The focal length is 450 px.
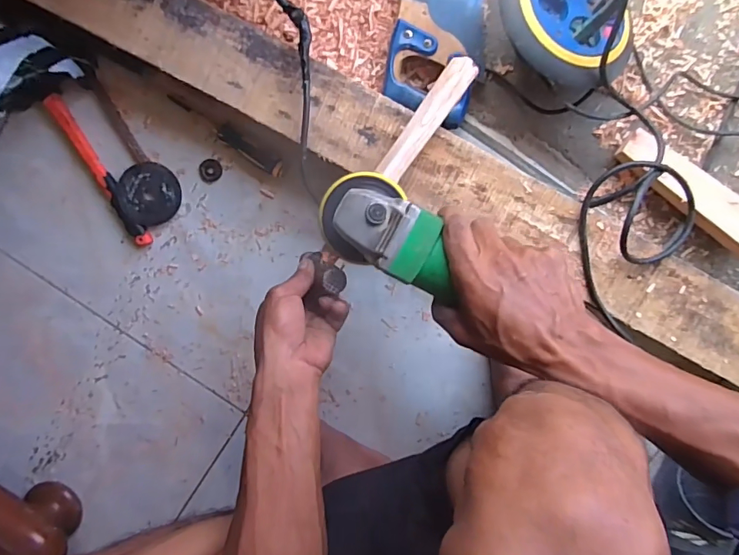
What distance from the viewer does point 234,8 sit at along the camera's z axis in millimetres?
546

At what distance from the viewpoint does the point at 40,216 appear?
635 mm

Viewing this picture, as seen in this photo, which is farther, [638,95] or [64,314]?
[64,314]

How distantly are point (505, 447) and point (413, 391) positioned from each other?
1.378 ft

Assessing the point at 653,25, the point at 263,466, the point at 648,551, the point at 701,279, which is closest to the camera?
the point at 648,551

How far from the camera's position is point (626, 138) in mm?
546

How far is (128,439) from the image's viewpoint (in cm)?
68.3

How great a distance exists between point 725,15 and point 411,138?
436mm

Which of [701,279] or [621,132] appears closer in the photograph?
[701,279]

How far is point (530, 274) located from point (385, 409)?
0.370 meters

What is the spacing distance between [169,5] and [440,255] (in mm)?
415

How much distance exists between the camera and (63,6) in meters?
0.506

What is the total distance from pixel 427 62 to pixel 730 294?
432 millimetres

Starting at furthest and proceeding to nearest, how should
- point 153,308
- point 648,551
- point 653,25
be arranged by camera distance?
point 153,308 → point 653,25 → point 648,551

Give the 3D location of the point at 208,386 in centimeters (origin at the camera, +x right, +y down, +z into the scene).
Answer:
(-23.3, 15.8, 66.1)

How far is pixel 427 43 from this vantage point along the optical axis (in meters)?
0.533

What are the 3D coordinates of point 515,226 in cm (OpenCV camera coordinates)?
(16.3, -5.7, 50.1)

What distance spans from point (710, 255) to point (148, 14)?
735 mm

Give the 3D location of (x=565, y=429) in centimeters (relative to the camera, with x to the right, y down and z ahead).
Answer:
(9.6, 7.4, 22.0)

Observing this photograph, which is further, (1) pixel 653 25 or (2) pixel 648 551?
(1) pixel 653 25

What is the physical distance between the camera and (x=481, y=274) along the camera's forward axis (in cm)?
34.9

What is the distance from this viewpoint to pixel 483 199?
1.640 feet

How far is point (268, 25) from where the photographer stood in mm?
549
